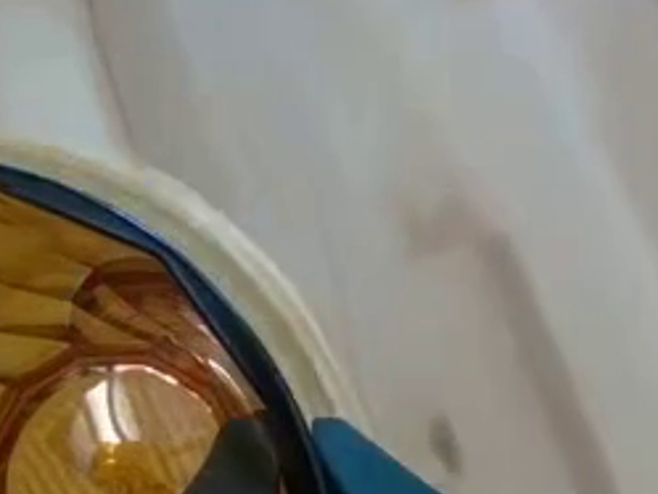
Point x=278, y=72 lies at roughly 34.8 cm from the camera.
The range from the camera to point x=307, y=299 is 31.6 cm.
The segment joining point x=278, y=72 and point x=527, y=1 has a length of 10.0 cm.
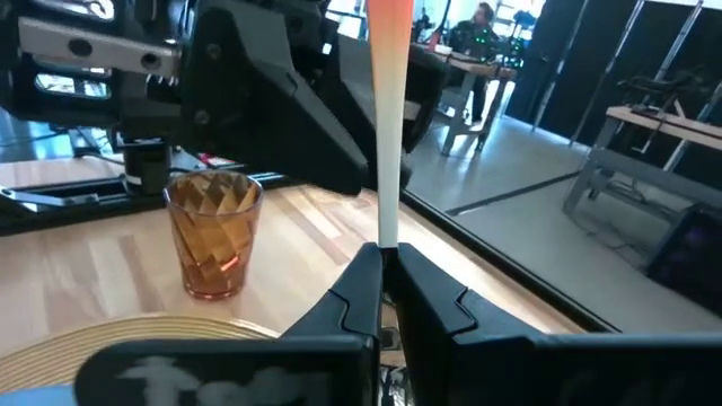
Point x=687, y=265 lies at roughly 213.2 cm from the camera.
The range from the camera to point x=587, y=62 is 378.2 cm.
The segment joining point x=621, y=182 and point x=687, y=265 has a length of 82.0 cm.
